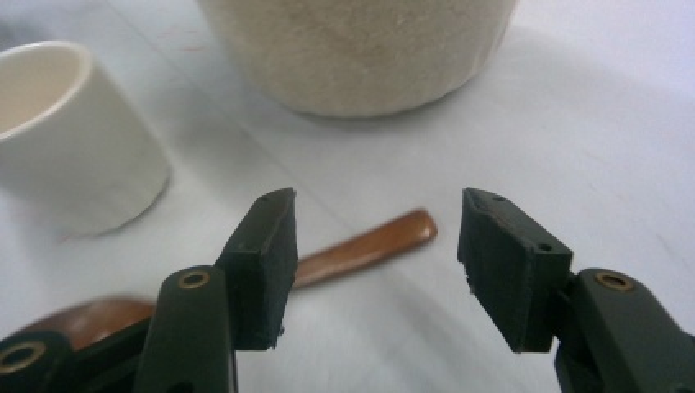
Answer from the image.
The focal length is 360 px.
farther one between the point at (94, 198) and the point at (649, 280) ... The point at (94, 198)
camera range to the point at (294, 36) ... 14.3 cm
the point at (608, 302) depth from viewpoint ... 6.1 cm
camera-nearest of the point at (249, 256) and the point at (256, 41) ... The point at (249, 256)
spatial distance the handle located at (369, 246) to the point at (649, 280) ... 10.8 cm
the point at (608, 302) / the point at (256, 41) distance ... 15.1 cm
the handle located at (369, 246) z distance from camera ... 15.3 cm
